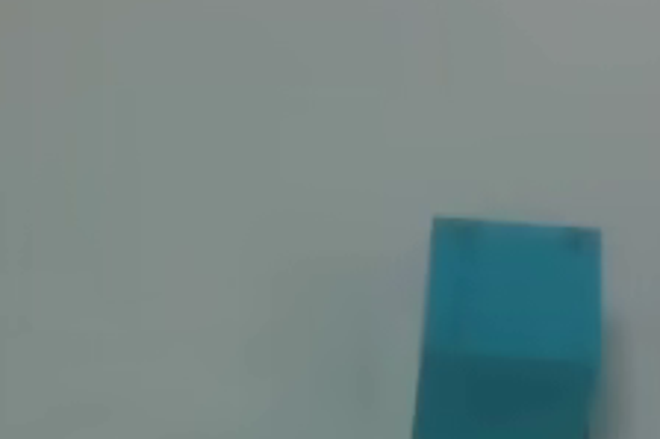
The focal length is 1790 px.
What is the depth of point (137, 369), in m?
0.452
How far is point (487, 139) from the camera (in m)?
0.501
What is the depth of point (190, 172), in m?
0.495
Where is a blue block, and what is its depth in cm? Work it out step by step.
Pixel: (511, 304)
Endpoints: (426, 332), (599, 348)
Size in pixels = sqrt((599 - 426)^2 + (348 - 332)^2) = 174 px
Actual size ≈ 3.8 cm
Distance = focal length * actual size / size in pixels = 1790 * 3.8 / 174 = 39.1 cm
